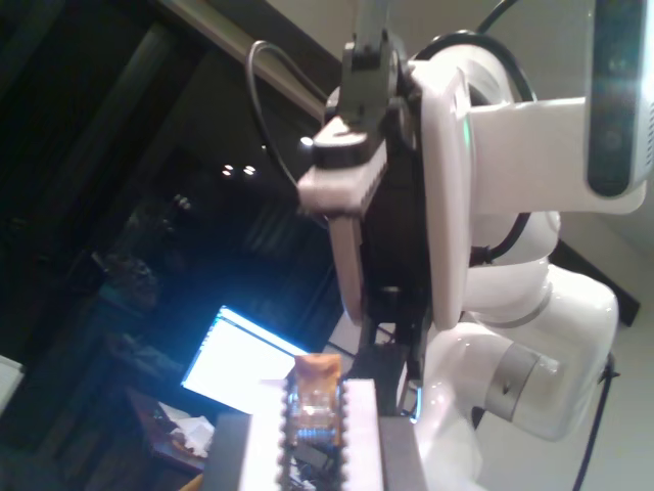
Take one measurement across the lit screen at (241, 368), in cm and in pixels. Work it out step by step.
Physical size ≈ 29.1 cm
Endpoints: (222, 403), (264, 329)
Apparent size = √((264 - 222)² + (403 - 329)²) = 85 px
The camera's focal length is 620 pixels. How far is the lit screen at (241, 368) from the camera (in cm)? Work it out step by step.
Distance from the camera = focal length · physical size / apparent size = 620 · 29.1 / 85 = 212.3 cm
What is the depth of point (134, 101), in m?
2.945
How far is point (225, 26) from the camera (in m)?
2.917
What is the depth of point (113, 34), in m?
2.920
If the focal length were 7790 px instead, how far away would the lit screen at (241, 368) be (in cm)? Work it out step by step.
Distance from the camera = focal length · physical size / apparent size = 7790 · 29.1 / 85 = 2666.9 cm
